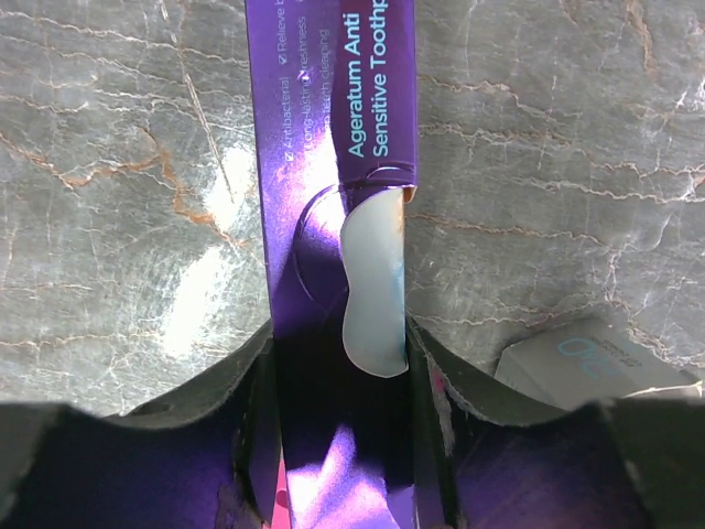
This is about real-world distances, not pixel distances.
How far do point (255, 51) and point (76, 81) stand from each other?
0.09 meters

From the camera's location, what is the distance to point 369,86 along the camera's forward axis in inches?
4.23

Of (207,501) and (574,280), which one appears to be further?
(574,280)

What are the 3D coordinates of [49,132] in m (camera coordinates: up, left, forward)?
(0.048, 0.108, 0.153)

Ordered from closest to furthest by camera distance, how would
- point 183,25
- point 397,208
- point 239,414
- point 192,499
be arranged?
1. point 192,499
2. point 239,414
3. point 397,208
4. point 183,25

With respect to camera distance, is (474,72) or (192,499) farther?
(474,72)

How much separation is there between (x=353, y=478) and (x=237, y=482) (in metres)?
0.06

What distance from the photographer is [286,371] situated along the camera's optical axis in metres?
0.12

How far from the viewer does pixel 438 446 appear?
0.09m

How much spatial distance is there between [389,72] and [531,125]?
0.216 feet

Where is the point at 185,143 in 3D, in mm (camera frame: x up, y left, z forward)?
(43, 59, 152)

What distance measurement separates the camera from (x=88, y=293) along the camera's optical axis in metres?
0.17

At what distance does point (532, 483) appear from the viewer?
5.2cm

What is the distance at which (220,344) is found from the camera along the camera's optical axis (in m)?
0.17

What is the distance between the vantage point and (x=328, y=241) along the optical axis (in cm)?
11.4

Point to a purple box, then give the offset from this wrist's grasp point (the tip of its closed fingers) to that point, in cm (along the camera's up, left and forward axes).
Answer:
(331, 132), offset (5.4, 0.3, -4.0)

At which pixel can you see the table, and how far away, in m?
(110,165), 0.155 m

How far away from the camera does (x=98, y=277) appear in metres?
0.16

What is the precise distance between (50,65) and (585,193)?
19.3 centimetres
